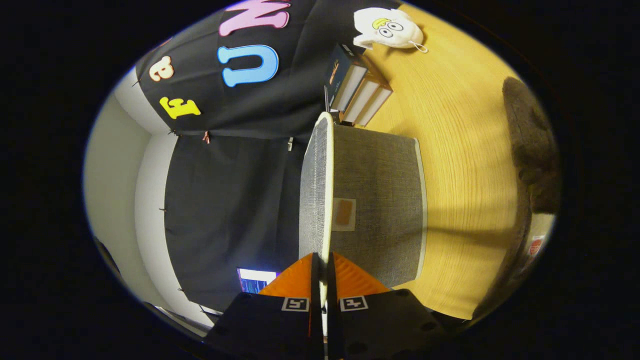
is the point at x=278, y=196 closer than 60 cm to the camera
no
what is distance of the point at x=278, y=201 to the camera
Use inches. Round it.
43
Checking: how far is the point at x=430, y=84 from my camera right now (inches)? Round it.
7
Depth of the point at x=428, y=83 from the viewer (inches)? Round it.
7
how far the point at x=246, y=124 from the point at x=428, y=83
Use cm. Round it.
115
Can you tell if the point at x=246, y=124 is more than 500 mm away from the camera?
yes
